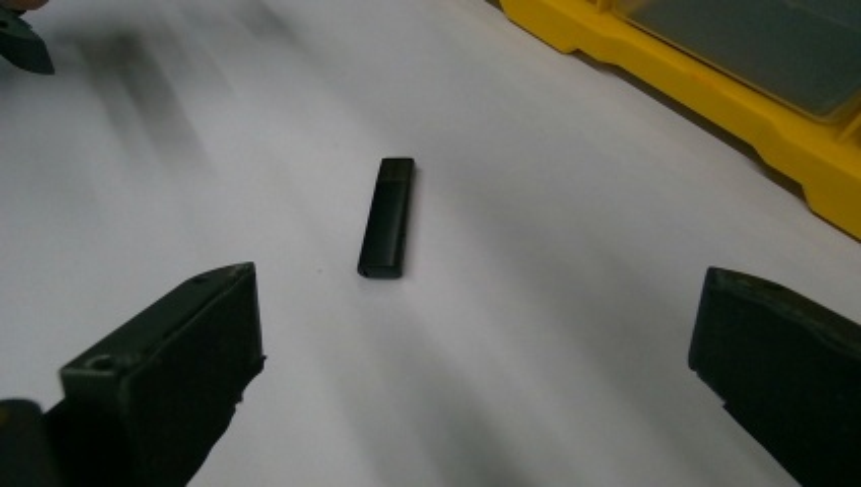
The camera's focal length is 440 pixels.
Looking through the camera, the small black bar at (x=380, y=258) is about 17.8 centimeters away.
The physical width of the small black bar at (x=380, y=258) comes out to 1.6 centimeters.
